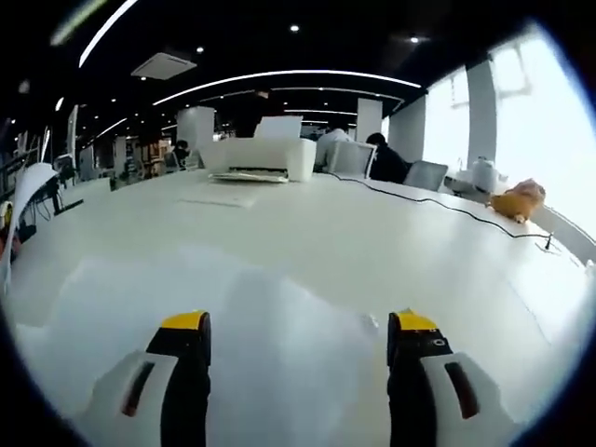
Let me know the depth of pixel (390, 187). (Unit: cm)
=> 72.6
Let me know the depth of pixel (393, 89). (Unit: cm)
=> 363.6
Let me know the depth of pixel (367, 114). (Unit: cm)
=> 458.4
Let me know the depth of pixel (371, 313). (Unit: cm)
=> 13.9
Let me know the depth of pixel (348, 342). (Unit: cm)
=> 11.4
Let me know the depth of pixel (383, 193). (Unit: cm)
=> 61.1
